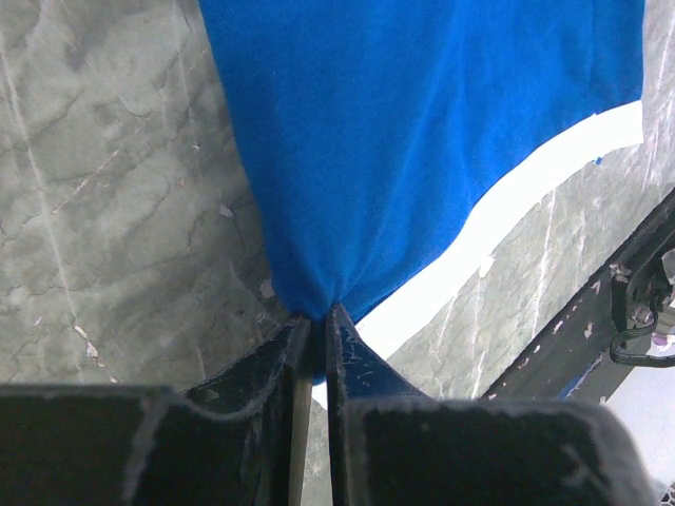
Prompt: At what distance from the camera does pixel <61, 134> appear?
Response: Around 9.8 cm.

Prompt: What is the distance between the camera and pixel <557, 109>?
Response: Around 19.3 cm.

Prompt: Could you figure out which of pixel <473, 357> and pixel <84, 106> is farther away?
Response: Pixel <473, 357>.

